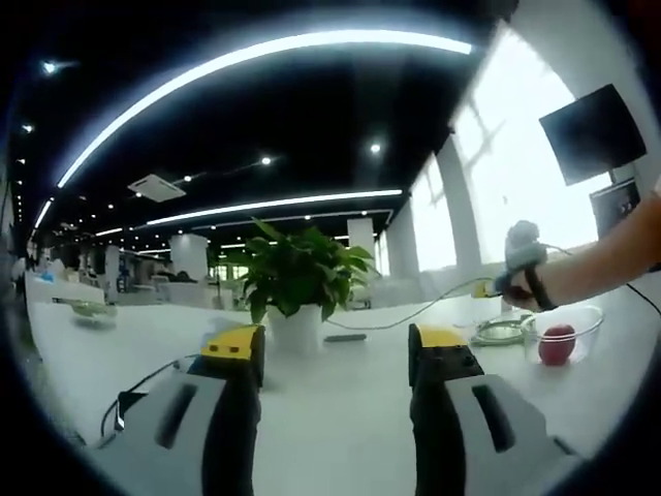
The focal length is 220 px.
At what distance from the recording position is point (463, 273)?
2.457 m

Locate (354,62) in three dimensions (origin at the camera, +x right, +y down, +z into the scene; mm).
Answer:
(177, -1827, 1730)

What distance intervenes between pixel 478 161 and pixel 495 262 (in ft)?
3.613

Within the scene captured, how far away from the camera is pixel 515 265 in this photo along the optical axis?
261mm

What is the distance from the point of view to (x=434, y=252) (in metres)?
3.467

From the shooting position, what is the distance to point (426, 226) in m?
3.820

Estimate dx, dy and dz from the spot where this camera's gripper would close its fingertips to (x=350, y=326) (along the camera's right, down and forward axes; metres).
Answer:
(0.051, 0.280, 0.653)

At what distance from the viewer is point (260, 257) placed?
17.76 inches

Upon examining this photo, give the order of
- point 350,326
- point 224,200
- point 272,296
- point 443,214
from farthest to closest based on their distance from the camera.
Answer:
point 224,200 → point 443,214 → point 350,326 → point 272,296

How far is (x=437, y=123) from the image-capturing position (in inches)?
102.47

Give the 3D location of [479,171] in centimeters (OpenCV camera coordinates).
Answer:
(155.7, -73.6, 194.9)

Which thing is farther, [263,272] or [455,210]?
[455,210]

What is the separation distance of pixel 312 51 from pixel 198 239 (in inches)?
194.50

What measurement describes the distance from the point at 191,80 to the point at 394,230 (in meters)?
5.823

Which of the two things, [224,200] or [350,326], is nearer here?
[350,326]

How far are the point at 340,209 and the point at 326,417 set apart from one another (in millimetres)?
5190

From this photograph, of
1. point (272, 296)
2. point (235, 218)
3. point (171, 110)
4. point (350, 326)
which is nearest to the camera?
point (272, 296)

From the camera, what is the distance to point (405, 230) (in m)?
5.044

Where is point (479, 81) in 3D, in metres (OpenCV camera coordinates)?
(1.499, -1.657, 1.480)

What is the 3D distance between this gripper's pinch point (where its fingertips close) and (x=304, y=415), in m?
0.202

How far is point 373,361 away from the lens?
1.307 ft

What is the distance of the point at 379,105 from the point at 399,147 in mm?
940

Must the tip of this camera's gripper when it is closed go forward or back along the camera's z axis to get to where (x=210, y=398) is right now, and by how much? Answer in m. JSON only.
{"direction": "back", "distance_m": 0.073}

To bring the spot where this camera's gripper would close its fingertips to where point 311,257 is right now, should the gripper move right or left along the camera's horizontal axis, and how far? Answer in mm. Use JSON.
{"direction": "left", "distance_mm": 49}

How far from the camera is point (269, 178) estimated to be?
372.3cm

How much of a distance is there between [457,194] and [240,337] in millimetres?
2984

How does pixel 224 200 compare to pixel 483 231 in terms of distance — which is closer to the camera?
pixel 483 231
